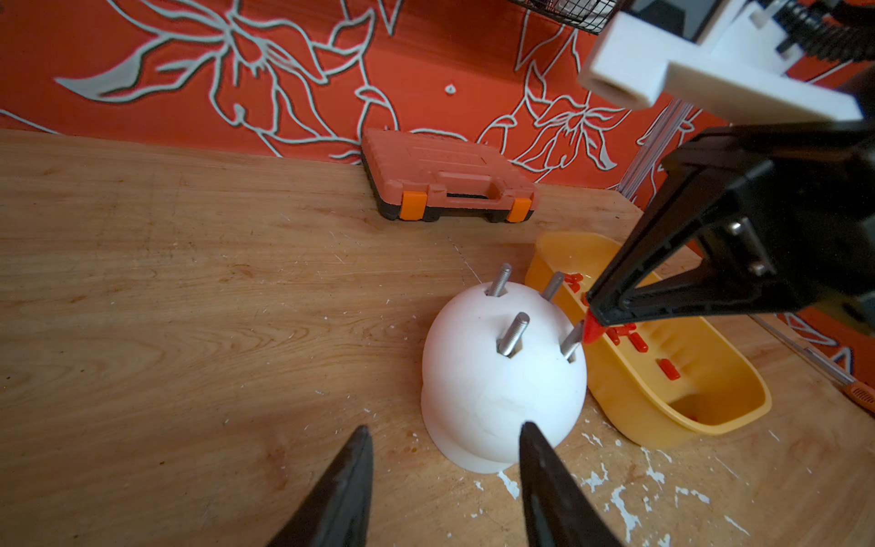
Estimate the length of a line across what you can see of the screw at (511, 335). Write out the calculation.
True span ~ 2.7 cm
Opposite edges: (501, 353), (525, 313)
Apparent span = sqrt((525 - 501)**2 + (353 - 313)**2) = 47 px
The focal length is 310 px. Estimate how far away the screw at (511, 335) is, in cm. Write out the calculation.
Distance = focal length * true span / apparent span = 310 * 2.7 / 47 = 17.8 cm
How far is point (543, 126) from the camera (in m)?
0.66
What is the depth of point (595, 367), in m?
0.29
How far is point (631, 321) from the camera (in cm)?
16.6
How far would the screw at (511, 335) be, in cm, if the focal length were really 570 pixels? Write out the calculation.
Distance = focal length * true span / apparent span = 570 * 2.7 / 47 = 32.7 cm
